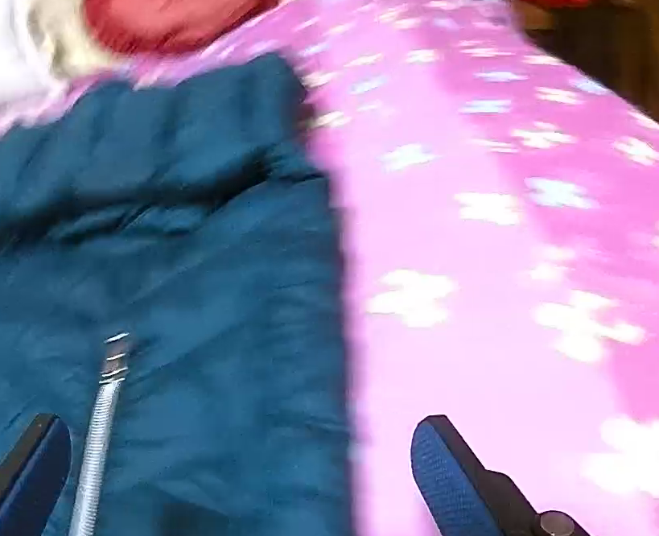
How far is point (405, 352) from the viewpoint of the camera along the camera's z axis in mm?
212

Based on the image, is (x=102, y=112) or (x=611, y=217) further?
(x=102, y=112)

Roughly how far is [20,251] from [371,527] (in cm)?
27.1

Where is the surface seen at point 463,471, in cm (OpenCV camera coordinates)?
(2.7, 3.8, 8.7)

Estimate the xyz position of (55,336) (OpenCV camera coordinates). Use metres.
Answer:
(-0.126, 0.032, 0.203)

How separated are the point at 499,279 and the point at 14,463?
8.33 inches

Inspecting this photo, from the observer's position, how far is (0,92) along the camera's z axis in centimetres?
74.9

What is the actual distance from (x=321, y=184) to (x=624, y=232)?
0.182 metres

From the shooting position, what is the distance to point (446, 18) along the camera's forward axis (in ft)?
2.024

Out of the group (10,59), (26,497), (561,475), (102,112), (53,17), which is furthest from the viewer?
(53,17)

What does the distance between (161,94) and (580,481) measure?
37.8 centimetres

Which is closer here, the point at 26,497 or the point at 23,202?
the point at 26,497

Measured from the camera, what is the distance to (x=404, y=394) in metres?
0.195

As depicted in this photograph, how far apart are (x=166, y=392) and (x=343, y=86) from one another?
40.3cm

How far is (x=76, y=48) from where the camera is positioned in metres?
0.939

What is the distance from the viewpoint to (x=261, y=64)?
0.384 m

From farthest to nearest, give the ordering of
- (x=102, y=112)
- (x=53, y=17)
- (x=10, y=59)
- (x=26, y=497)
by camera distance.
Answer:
(x=53, y=17), (x=10, y=59), (x=102, y=112), (x=26, y=497)

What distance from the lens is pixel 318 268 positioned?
0.697ft

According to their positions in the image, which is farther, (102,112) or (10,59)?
(10,59)

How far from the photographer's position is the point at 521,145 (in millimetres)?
354

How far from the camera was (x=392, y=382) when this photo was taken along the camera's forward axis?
20.2cm

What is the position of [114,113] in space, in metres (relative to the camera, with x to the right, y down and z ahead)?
(-0.165, -0.125, 0.352)

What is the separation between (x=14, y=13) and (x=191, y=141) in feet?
2.890
